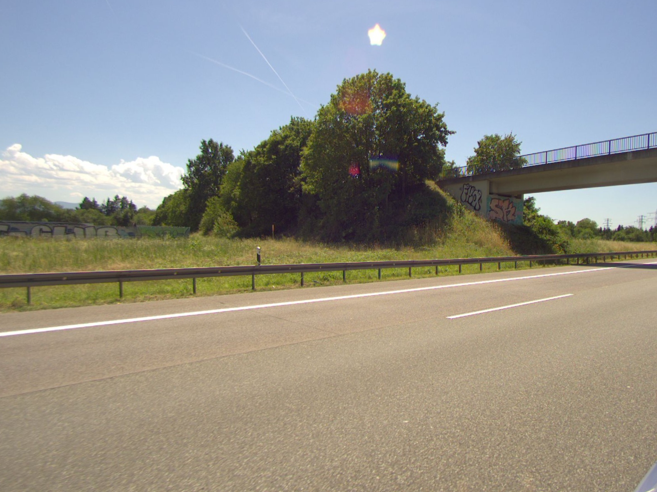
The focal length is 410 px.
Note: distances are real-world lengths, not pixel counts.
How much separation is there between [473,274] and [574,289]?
250 inches

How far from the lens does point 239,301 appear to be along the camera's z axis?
10.7 metres

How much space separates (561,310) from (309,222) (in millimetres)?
39986

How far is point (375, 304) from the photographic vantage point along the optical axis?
9.86m

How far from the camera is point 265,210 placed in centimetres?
6112

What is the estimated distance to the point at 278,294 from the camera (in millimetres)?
11946

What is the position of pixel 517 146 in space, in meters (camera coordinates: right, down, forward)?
(22.60, -11.46, 48.21)

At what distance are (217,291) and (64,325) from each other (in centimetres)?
505

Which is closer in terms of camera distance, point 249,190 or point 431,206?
point 431,206

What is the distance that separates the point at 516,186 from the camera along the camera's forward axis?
3676 cm

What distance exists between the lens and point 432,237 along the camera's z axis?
3336cm

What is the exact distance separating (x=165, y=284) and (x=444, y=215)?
26.8 m

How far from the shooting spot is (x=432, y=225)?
34510mm

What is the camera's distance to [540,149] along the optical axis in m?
32.6

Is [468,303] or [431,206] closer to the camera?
[468,303]

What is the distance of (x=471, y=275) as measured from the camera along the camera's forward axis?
1821cm

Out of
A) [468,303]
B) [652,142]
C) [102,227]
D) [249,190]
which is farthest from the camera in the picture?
[249,190]

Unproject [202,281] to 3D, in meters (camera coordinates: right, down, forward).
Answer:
(-4.92, 1.32, 16.57)

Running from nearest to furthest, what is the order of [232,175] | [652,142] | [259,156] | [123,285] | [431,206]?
[123,285] < [652,142] < [431,206] < [259,156] < [232,175]

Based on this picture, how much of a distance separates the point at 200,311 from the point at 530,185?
34.2 m

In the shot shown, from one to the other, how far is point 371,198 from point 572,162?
16052 mm

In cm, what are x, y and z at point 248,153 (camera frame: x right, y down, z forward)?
(-1080, -1214, 5684)

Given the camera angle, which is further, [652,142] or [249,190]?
[249,190]
